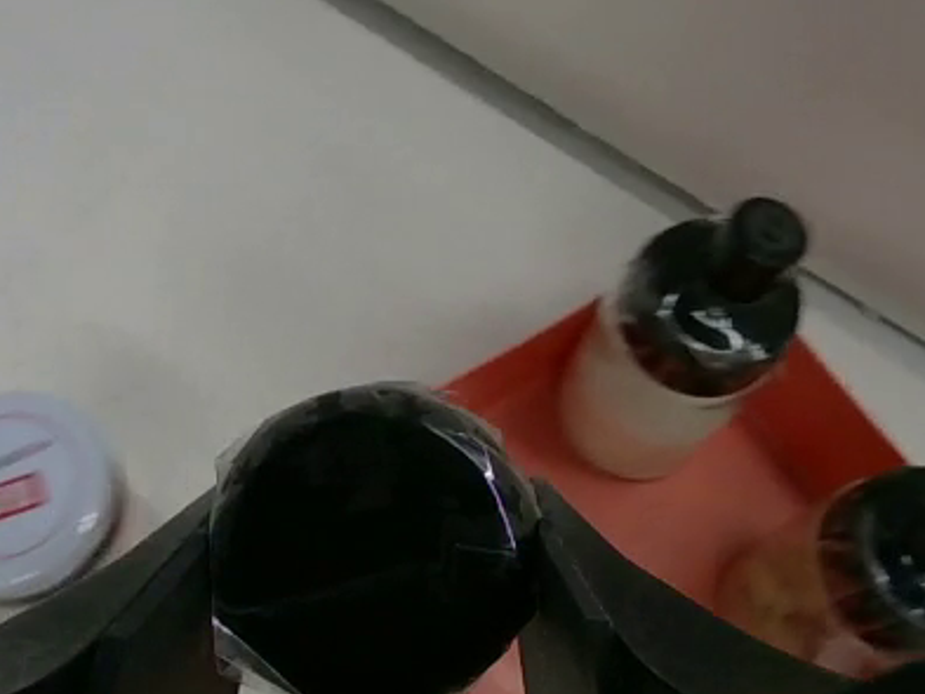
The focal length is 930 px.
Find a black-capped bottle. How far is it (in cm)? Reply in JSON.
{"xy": [373, 542], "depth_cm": 11.3}
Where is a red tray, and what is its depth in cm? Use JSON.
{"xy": [719, 485], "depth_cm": 38.8}
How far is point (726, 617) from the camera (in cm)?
36.0
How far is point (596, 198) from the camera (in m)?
0.445
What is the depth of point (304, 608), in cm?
11.3
